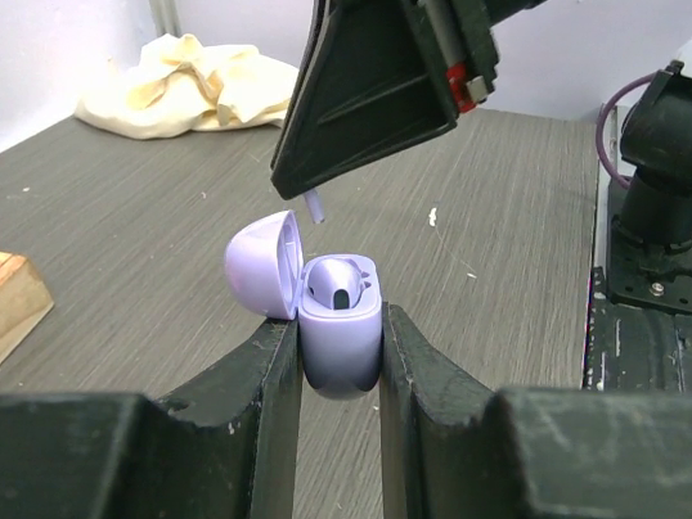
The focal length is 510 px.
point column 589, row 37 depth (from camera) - 66 centimetres
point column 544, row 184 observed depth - 55 centimetres
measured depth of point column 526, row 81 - 72 centimetres
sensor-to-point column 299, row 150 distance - 21 centimetres
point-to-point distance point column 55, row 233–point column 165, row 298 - 17 centimetres
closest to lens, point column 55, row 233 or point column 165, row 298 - Point column 165, row 298
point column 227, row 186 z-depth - 56 centimetres
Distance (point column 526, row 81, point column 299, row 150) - 61 centimetres
